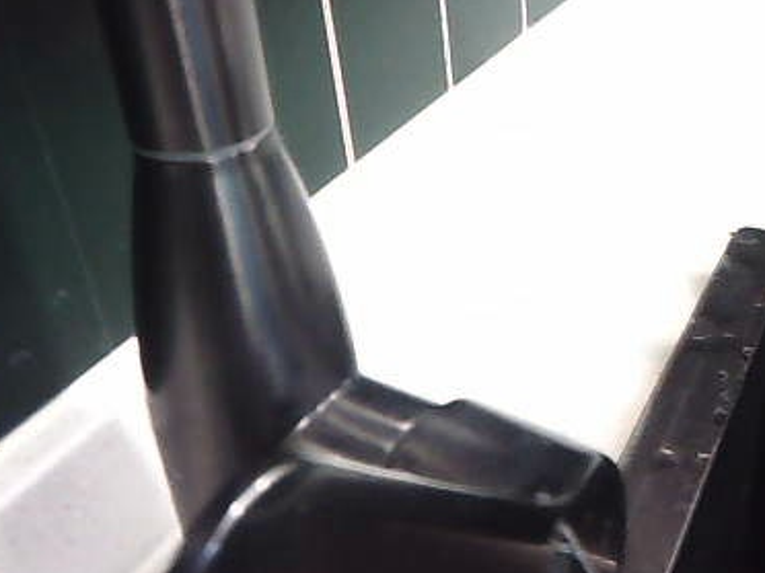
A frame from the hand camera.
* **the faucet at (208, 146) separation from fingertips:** 87 mm
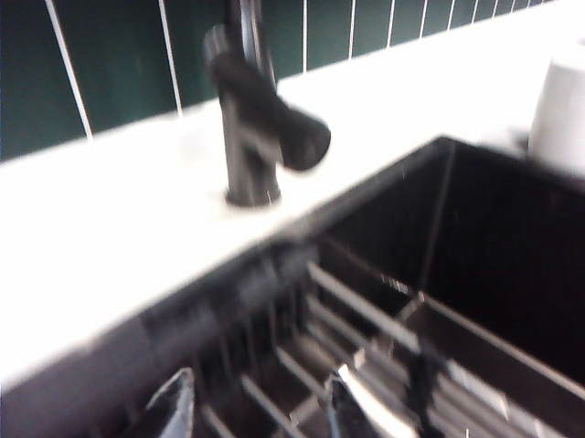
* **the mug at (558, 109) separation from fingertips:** 420 mm
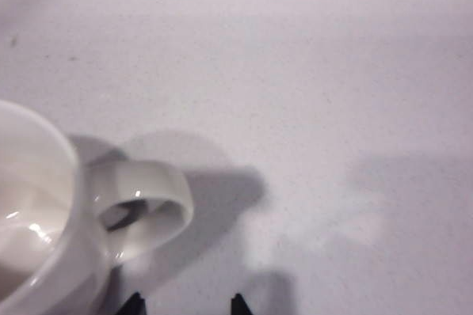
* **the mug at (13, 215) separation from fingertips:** 141 mm
